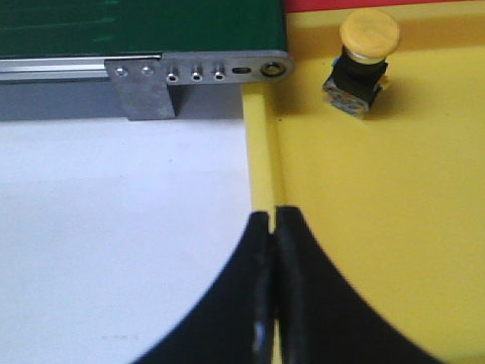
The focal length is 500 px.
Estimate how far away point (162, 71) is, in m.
0.306
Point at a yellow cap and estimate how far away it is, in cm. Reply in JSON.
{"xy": [369, 30], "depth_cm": 30.3}
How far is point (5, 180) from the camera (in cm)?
33.0
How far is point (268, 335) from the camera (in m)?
0.069
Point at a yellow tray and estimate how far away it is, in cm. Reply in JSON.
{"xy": [450, 202], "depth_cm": 32.7}
